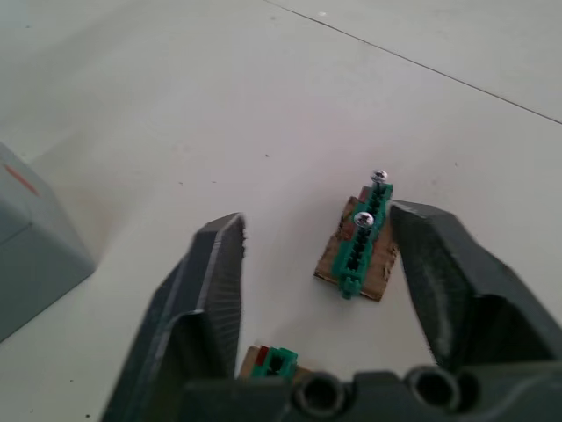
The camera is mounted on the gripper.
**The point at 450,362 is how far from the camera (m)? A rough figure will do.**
Somewhere near 0.07 m.

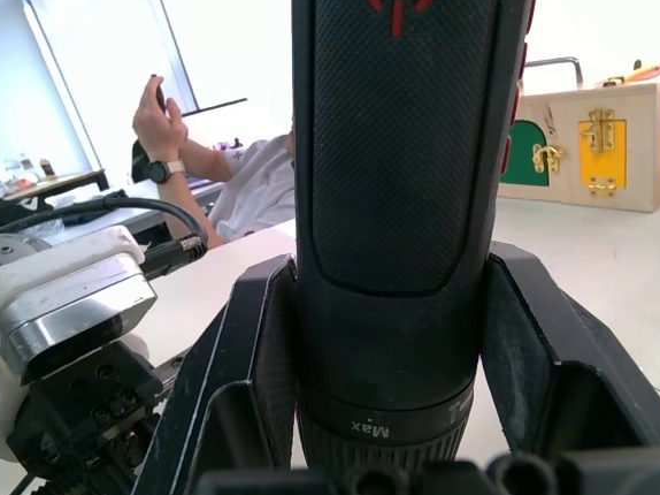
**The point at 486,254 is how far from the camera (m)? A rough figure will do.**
Somewhere near 0.08 m.

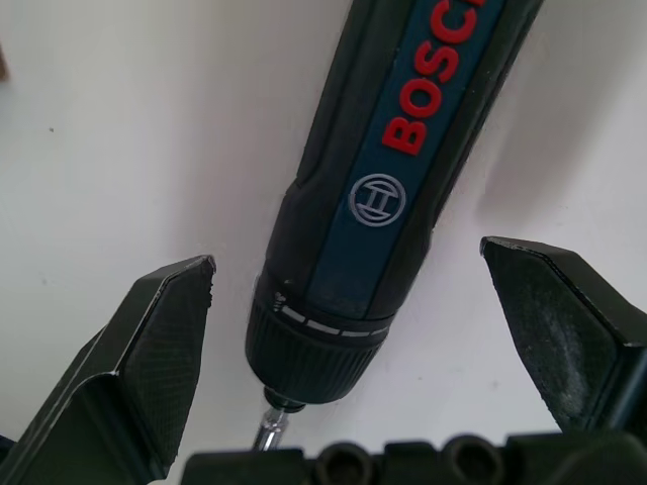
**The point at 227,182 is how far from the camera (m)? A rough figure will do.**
Somewhere near 0.12 m.

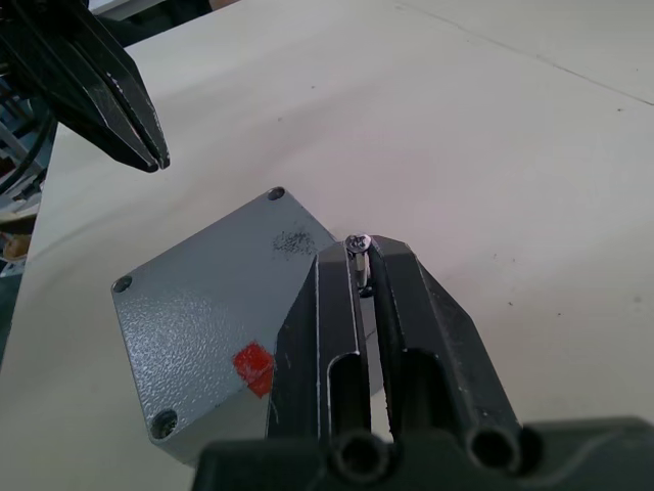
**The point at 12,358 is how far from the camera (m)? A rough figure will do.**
Somewhere near 0.20 m.

